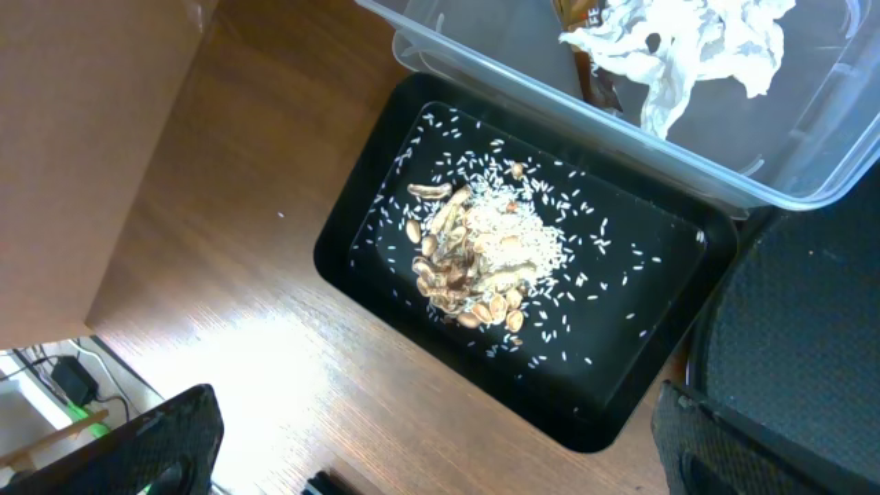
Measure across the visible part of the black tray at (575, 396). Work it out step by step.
True size ≈ 27.9 cm
Edge pixels: (366, 145), (672, 348)
Size in pixels = √((672 - 366)² + (348 - 145)²) = 367 px
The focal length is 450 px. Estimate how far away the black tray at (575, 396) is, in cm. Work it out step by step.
Distance from the camera = focal length × true size / size in pixels = 450 × 27.9 / 367 = 34.2 cm
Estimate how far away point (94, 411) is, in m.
1.78
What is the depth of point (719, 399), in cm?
30.9
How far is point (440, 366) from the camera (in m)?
0.38
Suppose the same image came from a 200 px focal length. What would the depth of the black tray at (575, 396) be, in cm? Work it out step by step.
Distance from the camera = focal length × true size / size in pixels = 200 × 27.9 / 367 = 15.2 cm
